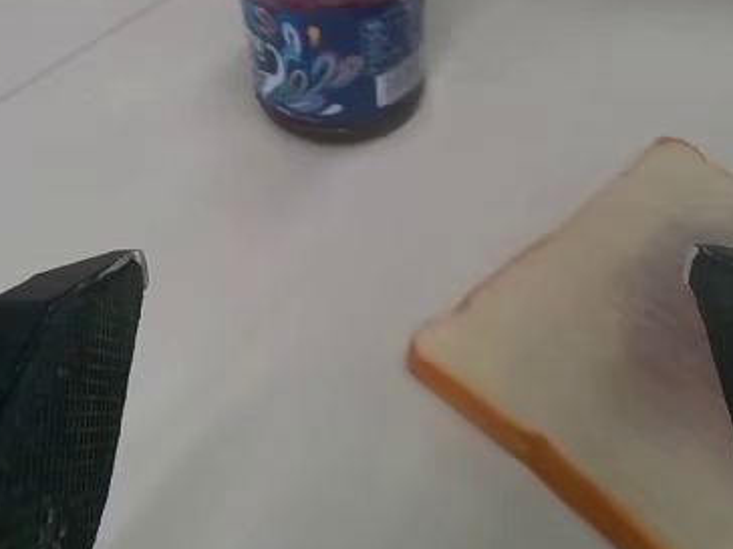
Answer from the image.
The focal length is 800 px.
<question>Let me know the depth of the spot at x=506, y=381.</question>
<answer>Approximately 0.18 m</answer>
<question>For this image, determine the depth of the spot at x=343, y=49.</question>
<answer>Approximately 0.22 m</answer>
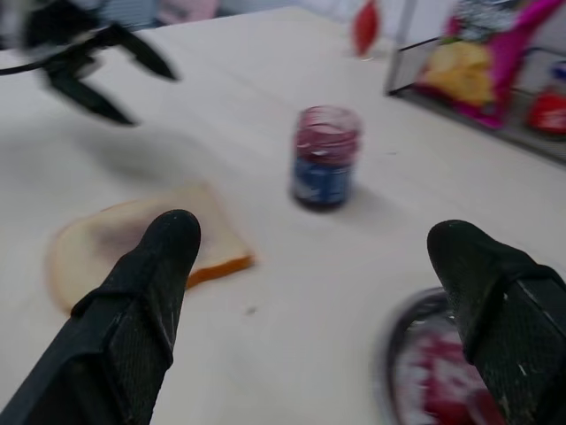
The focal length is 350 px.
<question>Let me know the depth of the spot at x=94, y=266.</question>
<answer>Approximately 0.24 m</answer>
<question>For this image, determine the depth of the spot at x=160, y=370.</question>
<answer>Approximately 0.07 m</answer>
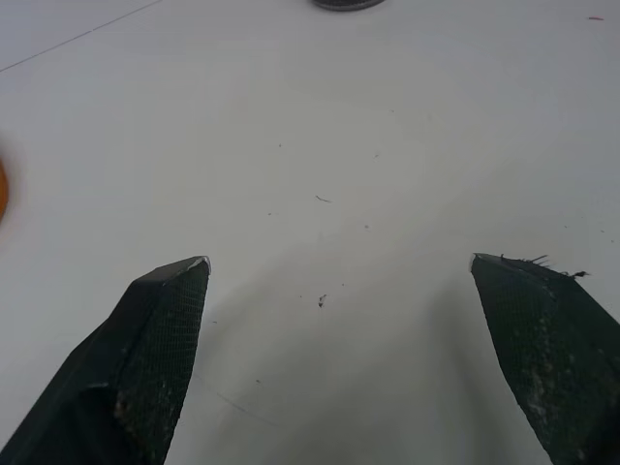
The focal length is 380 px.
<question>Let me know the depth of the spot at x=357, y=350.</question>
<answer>Approximately 0.12 m</answer>
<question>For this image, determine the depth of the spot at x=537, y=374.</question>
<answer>Approximately 0.07 m</answer>
